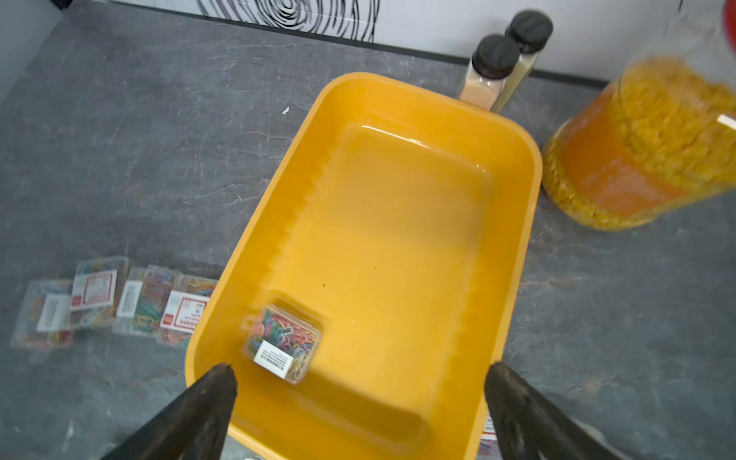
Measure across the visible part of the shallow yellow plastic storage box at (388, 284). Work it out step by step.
True size ≈ 25.3 cm
Opposite edges: (237, 244), (510, 316)
Size in the image = √((510 - 237)² + (316 - 244)²) = 282 px
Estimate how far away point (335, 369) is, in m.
0.275
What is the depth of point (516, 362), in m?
0.276
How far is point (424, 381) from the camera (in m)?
0.271
